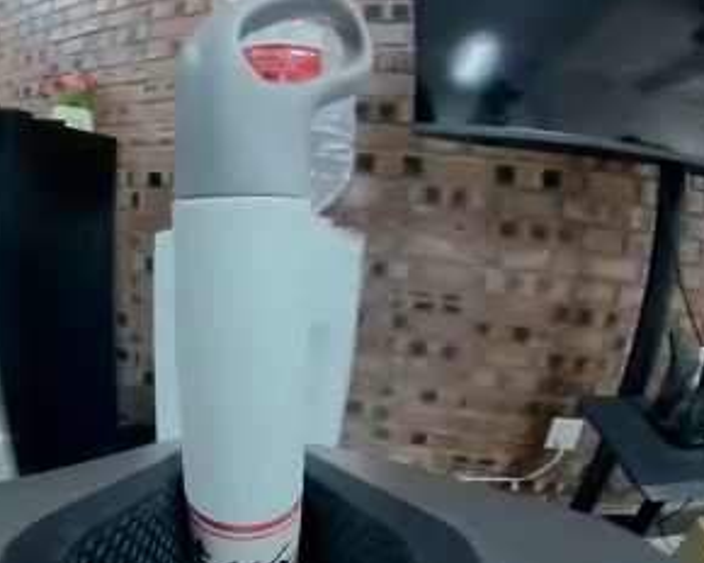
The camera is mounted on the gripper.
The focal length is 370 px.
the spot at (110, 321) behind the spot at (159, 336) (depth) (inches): 16.7
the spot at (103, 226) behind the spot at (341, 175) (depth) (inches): 11.4
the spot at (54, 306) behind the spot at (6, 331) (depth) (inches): 5.9
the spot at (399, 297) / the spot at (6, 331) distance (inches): 36.8
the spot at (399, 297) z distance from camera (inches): 36.6
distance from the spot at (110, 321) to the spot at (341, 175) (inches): 34.2
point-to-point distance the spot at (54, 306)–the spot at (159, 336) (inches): 18.4
